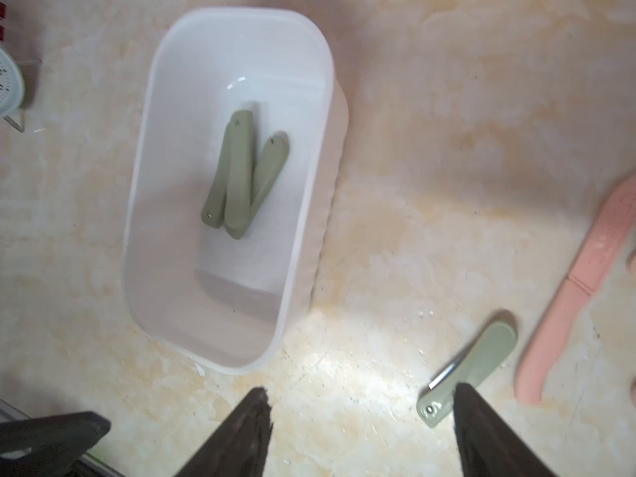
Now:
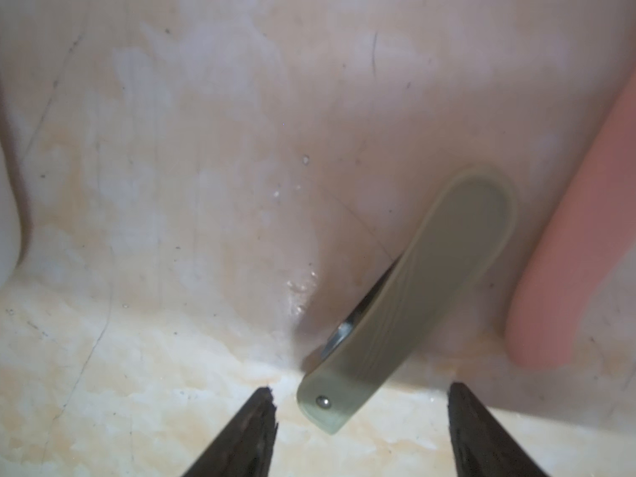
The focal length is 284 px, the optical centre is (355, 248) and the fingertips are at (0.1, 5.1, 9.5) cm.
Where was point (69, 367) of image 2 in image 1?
[293, 376]
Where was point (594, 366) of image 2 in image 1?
[556, 412]
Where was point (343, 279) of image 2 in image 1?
[444, 352]
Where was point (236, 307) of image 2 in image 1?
[392, 358]
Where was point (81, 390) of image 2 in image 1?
[294, 390]
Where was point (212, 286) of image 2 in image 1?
[383, 346]
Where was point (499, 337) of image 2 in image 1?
[512, 390]
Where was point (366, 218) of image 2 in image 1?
[457, 329]
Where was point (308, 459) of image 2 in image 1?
[410, 449]
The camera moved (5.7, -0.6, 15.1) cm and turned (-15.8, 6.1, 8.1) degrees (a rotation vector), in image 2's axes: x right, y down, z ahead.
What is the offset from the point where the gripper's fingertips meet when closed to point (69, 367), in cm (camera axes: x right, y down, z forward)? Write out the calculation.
Match in image 1: (293, 376)
Lens distortion: small
Corrected for the turn = (293, 376) rotated by (15.8, -6.1, -8.1) degrees = (279, 301)
Disparity in x = 279 - 69 = 210 px
Pixels from centre = 279 - 355 = -76 px
Depth = (focal length × move right - pixels from centre × move ahead) / disparity = (284 × 5.7 - (-76) × 15.1) / 210 = (1618.8 - (-1147.6)) / 210 = 2766.4 / 210 = 13.2 cm
Right of the camera ≈ -13.4 cm
Down from the camera ≈ 5.2 cm
From the fingertips = (right, down, depth) - fingertips = (-13.4, 5.2, 13.2) - (0.1, 5.1, 9.5) = (-13.5, 0.1, 3.7) cm
Between the fingers? no
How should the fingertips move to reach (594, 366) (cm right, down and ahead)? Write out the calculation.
Match in image 1: (556, 412)
Lens distortion: small
Corrected for the turn = (556, 412) rotated by (15.8, -6.1, -8.1) degrees = (510, 291)
Disparity in x = 510 - 594 = -84 px
Pixels from centre = 510 - 355 = 155 px
Depth = (focal length × move right - pixels from centre × move ahead) / disparity = (284 × 5.7 - 155 × 15.1) / (-84) = (1618.8 - 2340.5) / (-84) = -721.7 / (-84) = 8.6 cm
Right of the camera ≈ 7.3 cm
Down from the camera ≈ 3.3 cm
From the fingertips = (right, down, depth) - fingertips = (7.3, 3.3, 8.6) - (0.1, 5.1, 9.5) = (7.2, -1.8, -0.9) cm
Between the fingers? no
